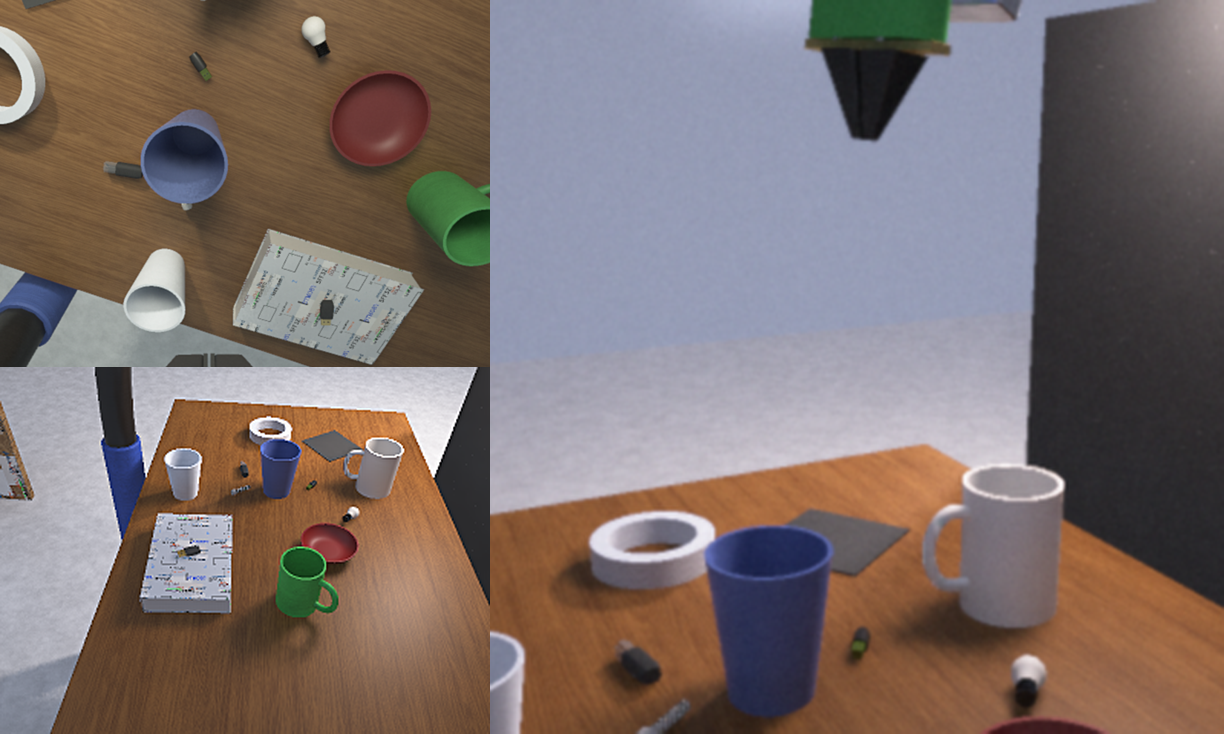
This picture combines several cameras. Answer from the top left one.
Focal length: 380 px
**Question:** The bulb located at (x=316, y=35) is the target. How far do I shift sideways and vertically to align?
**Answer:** Right by 0.107 meters and up by 0.093 meters

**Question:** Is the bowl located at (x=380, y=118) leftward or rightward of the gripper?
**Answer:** Right

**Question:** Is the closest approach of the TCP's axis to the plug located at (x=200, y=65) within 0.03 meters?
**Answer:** Nope

